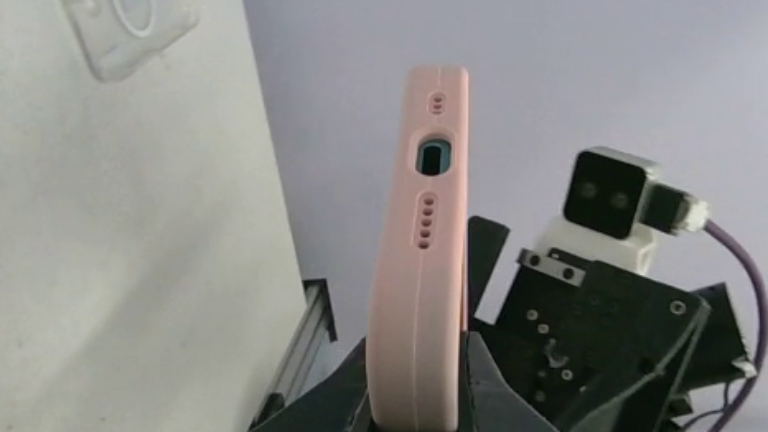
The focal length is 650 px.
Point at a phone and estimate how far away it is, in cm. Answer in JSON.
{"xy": [417, 284], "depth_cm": 8.4}
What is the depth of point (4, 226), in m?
0.306
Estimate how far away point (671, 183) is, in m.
0.747
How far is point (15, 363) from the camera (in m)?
0.308
